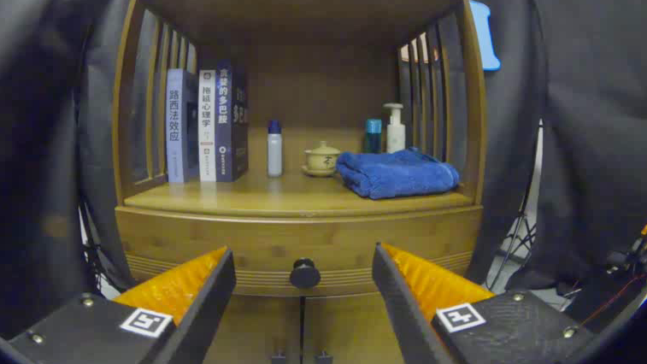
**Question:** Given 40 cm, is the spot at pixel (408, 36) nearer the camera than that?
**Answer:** No.

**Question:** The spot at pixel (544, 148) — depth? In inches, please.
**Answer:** 33.2 in.

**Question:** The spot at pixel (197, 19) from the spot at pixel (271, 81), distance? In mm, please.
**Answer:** 274 mm.

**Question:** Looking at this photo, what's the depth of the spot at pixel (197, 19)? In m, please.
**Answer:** 0.412 m.

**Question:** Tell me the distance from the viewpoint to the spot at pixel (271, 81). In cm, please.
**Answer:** 65.2 cm.

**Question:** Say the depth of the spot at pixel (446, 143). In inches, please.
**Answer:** 18.6 in.

